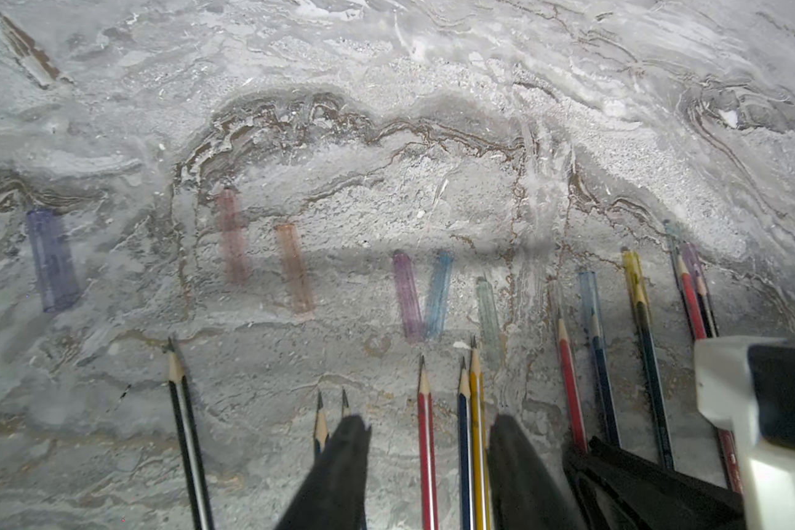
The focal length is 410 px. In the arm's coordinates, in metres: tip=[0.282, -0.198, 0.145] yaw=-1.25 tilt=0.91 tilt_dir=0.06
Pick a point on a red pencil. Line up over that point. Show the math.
Red pencil: at (427, 467)
Going straight down, the gripper lands at: (351, 419)
Error right in the image ≈ 0.038 m
Error up in the image ≈ -0.021 m
Image right, in the arm's axes = (cos(yaw), sin(yaw)) = (cos(-1.25), sin(-1.25)) = (0.315, -0.949)
Image up, in the arm's axes = (-sin(yaw), cos(yaw)) = (0.949, 0.315)
Move = error right × image right + error up × image up = 0.038 × (0.315, -0.949) + (-0.021) × (0.949, 0.315) = (-0.008, -0.043) m
Goal = tip + move = (0.282, -0.198) + (-0.008, -0.043) = (0.274, -0.241) m
Distance to move = √((-0.008)² + (-0.043)²) = 0.044 m
Lined up before the move (within 0.02 m)? 0.044 ≥ 0.02, so no
